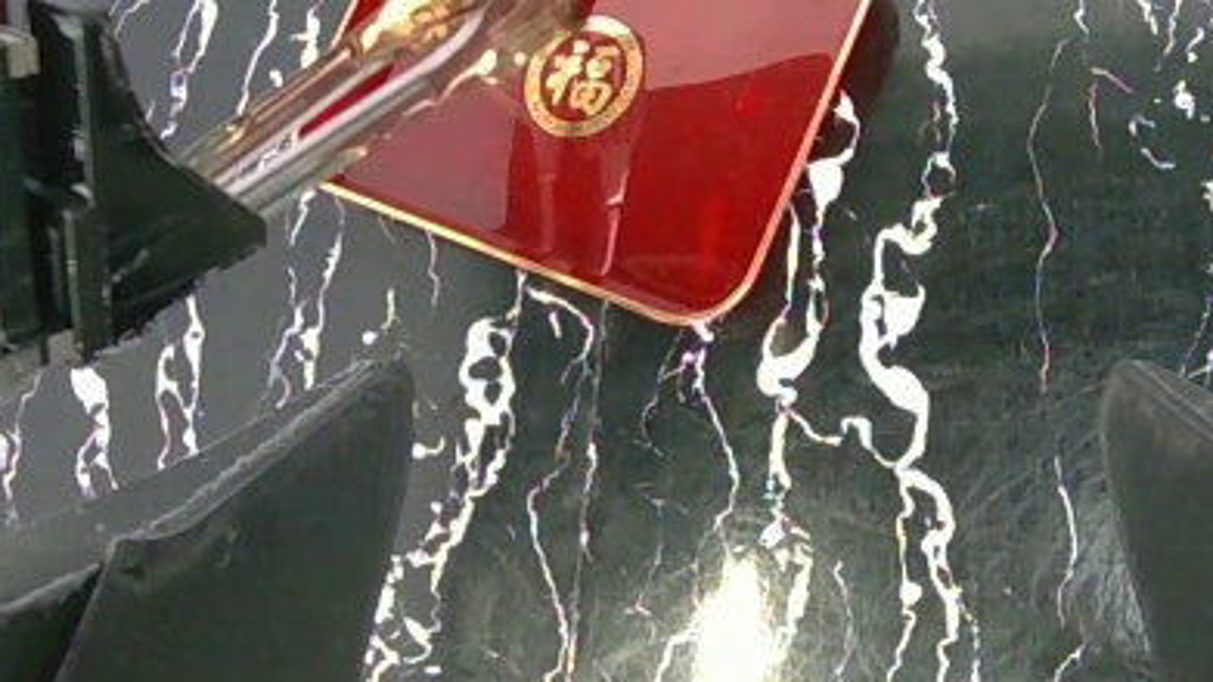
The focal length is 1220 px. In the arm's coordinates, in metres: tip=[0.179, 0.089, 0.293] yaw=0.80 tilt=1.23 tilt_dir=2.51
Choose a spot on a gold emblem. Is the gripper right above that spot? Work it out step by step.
Gold emblem: pixel (584, 75)
Spot straight below the gripper: (1070, 558)
Gap right in the image ≈ -0.185 m
Gap up in the image ≈ 0.204 m
Image right, in the arm's axes = (cos(yaw), sin(yaw)) = (cos(0.80), sin(0.80)) = (0.697, 0.717)
Image up, in the arm's axes = (-sin(yaw), cos(yaw)) = (-0.717, 0.697)
Move = gap right · image right + gap up · image up = -0.185 · (0.697, 0.717) + 0.204 · (-0.717, 0.697) = (-0.275, 0.010) m
Target = tip + move = (0.179, 0.089) + (-0.275, 0.010) = (-0.096, 0.099) m
Distance to move = √((-0.275)² + 0.010²) = 0.275 m
Lined up (within 0.02 m)? 0.275 ≥ 0.02, so no
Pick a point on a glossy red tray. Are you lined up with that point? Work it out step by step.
Glossy red tray: pixel (625, 175)
Spot straight below the gripper: (1070, 558)
Gap right in the image ≈ -0.165 m
Gap up in the image ≈ 0.157 m
Image right, in the arm's axes = (cos(yaw), sin(yaw)) = (cos(0.80), sin(0.80)) = (0.697, 0.717)
Image up, in the arm's axes = (-sin(yaw), cos(yaw)) = (-0.717, 0.697)
Move = gap right · image right + gap up · image up = -0.165 · (0.697, 0.717) + 0.157 · (-0.717, 0.697) = (-0.228, -0.009) m
Target = tip + move = (0.179, 0.089) + (-0.228, -0.009) = (-0.049, 0.080) m
Distance to move = √((-0.228)² + (-0.009)²) = 0.228 m
Lined up (within 0.02 m)? 0.228 ≥ 0.02, so no
